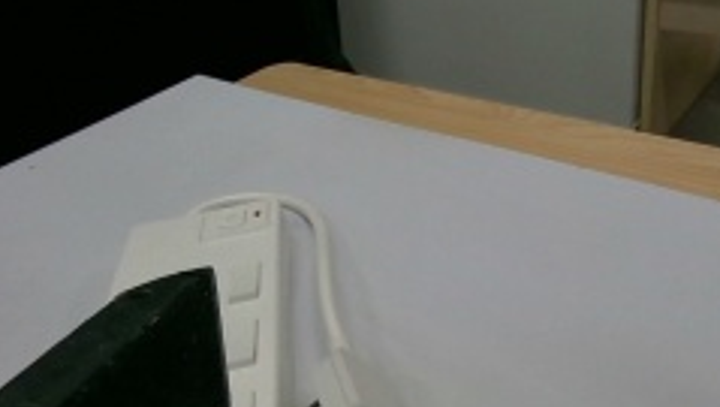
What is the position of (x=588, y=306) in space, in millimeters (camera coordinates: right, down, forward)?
(111, 49, 302)

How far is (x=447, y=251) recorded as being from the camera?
359 mm

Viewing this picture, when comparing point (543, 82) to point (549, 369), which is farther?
point (543, 82)

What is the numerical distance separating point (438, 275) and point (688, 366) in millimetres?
134

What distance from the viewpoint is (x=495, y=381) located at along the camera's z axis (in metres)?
0.275

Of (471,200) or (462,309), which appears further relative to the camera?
(471,200)

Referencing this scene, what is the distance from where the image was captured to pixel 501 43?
159.8cm

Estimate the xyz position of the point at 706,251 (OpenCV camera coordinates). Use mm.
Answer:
(180, 25, 316)

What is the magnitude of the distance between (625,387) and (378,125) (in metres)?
0.300

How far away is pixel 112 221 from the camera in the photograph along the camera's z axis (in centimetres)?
45.5

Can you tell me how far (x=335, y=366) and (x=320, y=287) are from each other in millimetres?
66

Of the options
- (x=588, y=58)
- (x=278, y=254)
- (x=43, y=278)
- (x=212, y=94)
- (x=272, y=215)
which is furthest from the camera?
(x=588, y=58)

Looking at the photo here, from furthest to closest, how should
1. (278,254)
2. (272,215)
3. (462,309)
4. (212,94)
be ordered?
1. (212,94)
2. (272,215)
3. (278,254)
4. (462,309)

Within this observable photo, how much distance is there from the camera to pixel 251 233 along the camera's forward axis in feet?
1.197

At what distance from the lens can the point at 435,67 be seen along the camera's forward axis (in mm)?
1751

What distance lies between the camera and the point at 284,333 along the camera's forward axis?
308mm

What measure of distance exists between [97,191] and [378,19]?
1392 millimetres

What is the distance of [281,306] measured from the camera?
315 millimetres

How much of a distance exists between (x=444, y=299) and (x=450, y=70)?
146.7 cm

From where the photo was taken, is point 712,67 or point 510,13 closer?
point 510,13

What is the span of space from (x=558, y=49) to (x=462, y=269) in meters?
1.308

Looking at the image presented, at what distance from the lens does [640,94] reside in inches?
57.02

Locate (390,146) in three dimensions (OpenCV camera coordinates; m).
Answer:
(0.024, -0.040, 0.476)
